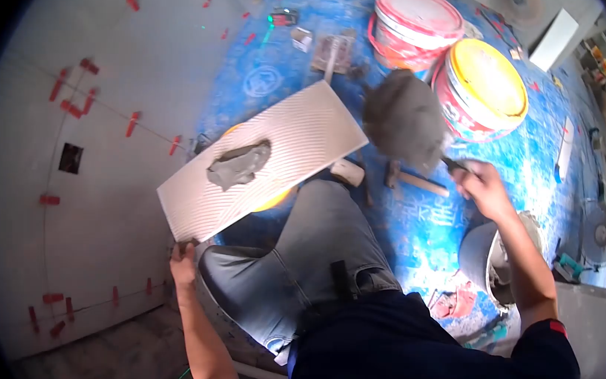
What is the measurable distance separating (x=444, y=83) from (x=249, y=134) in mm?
622

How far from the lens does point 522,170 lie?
690mm

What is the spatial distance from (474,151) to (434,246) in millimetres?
438

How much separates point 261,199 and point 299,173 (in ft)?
0.374

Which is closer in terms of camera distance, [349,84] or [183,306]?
[183,306]

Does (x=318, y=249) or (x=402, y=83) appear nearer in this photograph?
(x=402, y=83)

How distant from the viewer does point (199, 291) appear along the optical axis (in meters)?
0.757

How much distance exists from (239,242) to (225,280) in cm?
26.9

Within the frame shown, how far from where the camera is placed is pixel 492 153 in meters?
0.727

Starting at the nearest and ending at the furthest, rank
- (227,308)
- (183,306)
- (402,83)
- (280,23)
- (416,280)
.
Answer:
1. (402,83)
2. (183,306)
3. (227,308)
4. (416,280)
5. (280,23)

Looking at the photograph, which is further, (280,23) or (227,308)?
(280,23)

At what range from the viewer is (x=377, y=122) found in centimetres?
29.5

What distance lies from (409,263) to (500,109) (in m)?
0.596

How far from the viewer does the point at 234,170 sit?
512 millimetres

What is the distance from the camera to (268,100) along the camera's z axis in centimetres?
87.8

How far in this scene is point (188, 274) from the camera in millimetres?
456

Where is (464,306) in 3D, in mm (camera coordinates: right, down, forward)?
(622, 449, 629)

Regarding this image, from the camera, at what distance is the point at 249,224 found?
785 millimetres

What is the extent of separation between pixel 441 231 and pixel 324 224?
1.597 ft

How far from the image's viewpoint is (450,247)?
703mm

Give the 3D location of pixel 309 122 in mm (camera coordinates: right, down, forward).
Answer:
(16, -171, 561)

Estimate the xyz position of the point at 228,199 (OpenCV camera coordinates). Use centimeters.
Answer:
(-19.1, 2.3, 56.1)

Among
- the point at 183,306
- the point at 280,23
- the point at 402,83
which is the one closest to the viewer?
the point at 402,83
